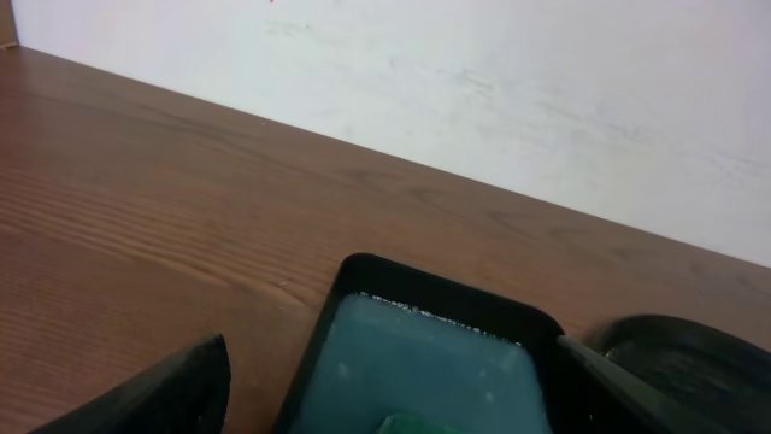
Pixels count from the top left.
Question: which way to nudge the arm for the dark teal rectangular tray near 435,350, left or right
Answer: right

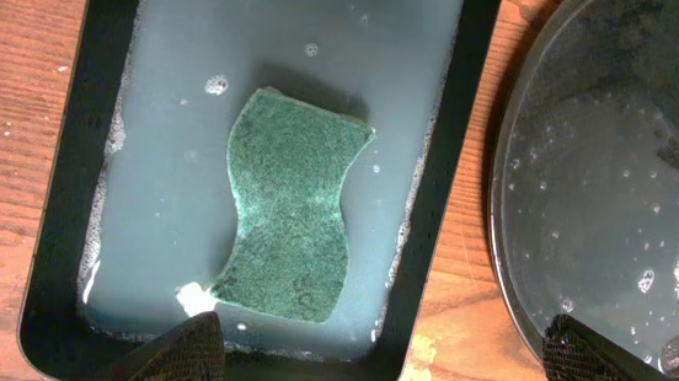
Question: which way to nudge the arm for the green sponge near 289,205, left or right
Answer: left

